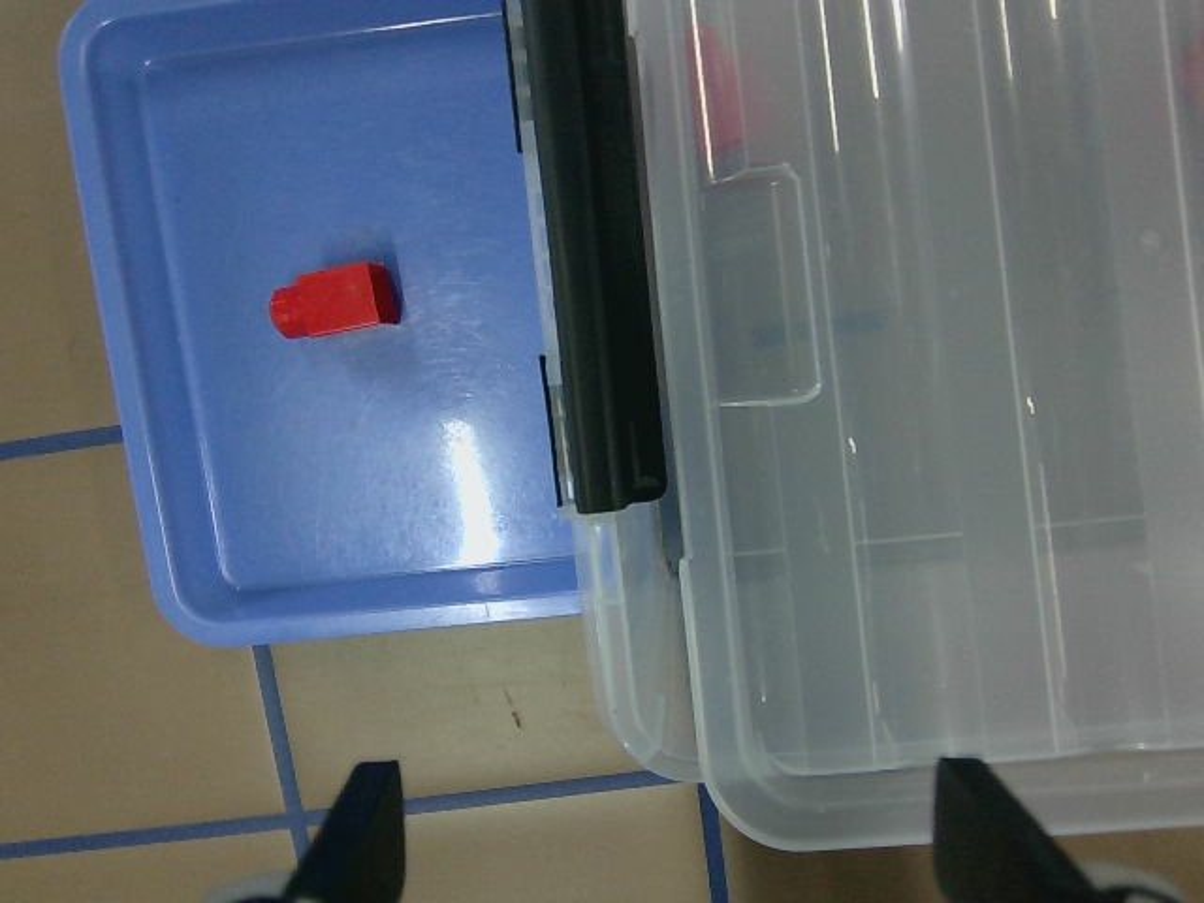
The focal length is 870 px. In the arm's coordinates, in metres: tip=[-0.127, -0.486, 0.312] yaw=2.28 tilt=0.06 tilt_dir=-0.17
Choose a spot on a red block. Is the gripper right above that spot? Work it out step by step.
Red block: at (341, 300)
Spot straight below the gripper: (654, 480)
Offset right in the image ≈ -0.156 m
Offset up in the image ≈ 0.097 m
Image right, in the arm's axes = (cos(yaw), sin(yaw)) = (cos(2.28), sin(2.28)) = (-0.651, 0.759)
Image up, in the arm's axes = (-sin(yaw), cos(yaw)) = (-0.759, -0.651)
Move = offset right * image right + offset up * image up = -0.156 * (-0.651, 0.759) + 0.097 * (-0.759, -0.651) = (0.028, -0.182) m
New position = tip + move = (-0.127, -0.486) + (0.028, -0.182) = (-0.099, -0.668) m
Distance to move = sqrt(0.028^2 + (-0.182)^2) = 0.184 m
Lined up (within 0.02 m)? 0.184 >= 0.02, so no
